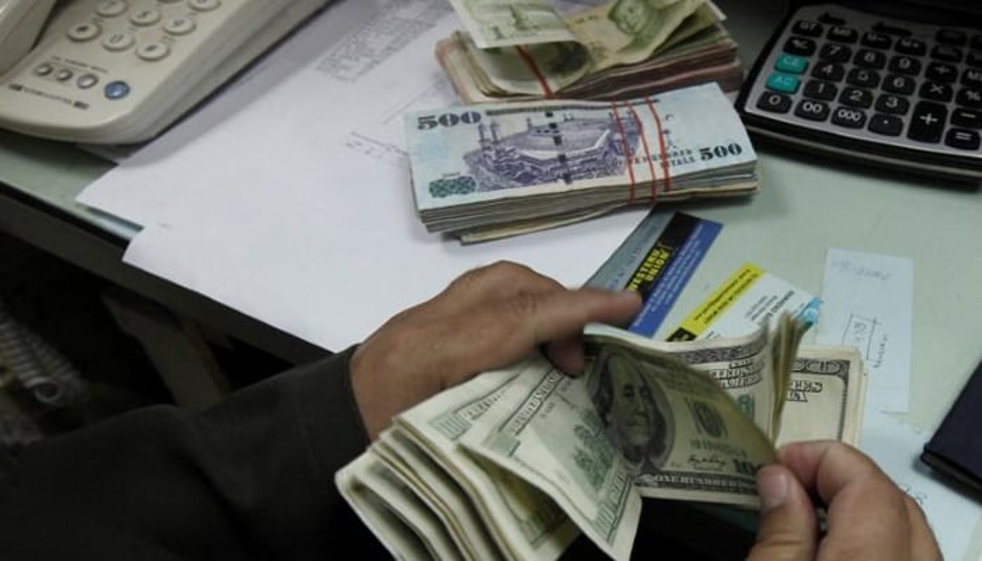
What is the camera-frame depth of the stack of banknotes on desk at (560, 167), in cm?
60.4
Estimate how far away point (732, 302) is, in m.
0.533
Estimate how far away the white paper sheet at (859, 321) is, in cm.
52.0
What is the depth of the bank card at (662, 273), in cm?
57.5
